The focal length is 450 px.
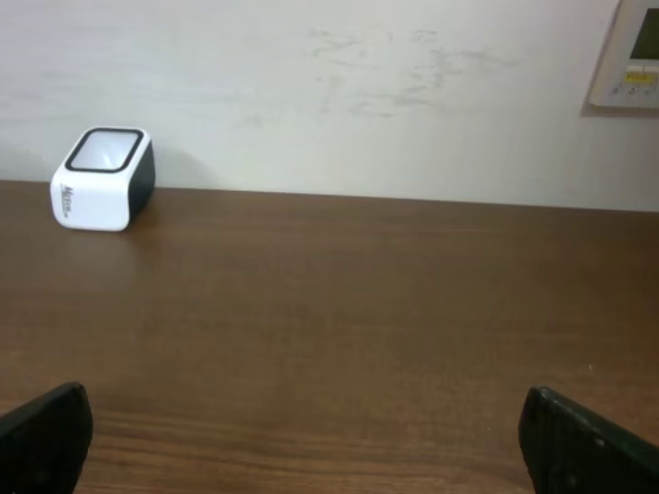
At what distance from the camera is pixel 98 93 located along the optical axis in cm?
56.1

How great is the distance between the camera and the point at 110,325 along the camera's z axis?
36.4cm

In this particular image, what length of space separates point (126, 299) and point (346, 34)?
0.393 m

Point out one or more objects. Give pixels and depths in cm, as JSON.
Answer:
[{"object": "scanner", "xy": [103, 179], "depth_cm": 47.9}]

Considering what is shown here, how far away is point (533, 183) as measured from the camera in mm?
634

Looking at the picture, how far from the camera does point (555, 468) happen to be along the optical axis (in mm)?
85

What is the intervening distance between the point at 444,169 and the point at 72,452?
596 mm

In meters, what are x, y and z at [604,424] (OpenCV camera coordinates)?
(0.046, 0.030, 0.077)

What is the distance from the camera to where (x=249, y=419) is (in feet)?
0.966

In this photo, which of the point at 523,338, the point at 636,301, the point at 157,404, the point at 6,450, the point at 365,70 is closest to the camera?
the point at 6,450

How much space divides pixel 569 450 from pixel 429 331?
31.3cm

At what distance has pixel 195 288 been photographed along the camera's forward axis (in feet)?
1.371

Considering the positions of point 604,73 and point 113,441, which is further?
point 604,73

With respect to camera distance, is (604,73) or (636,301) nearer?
(636,301)

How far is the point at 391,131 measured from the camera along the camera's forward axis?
1.953ft

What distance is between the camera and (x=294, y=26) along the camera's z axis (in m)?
0.531

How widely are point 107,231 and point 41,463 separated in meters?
0.477

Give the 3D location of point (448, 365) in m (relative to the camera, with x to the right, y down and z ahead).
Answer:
(0.092, 0.093, 0.354)
